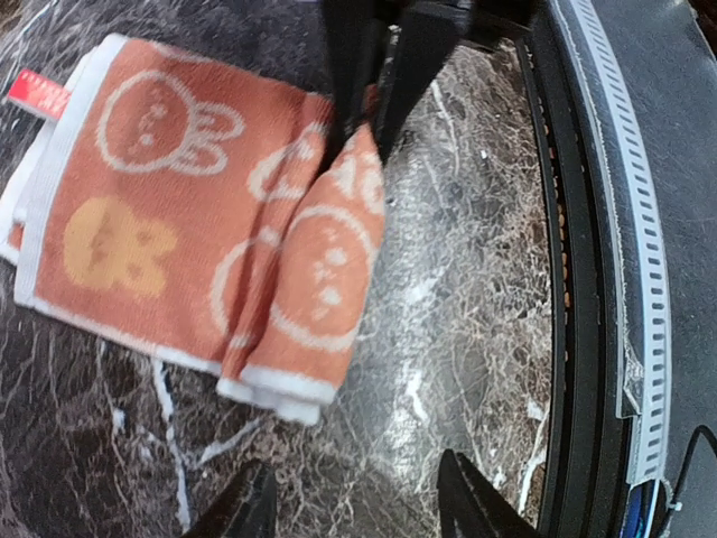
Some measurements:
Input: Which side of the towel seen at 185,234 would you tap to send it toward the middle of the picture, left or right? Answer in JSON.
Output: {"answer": "left"}
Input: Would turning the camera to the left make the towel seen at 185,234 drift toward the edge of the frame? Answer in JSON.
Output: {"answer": "no"}
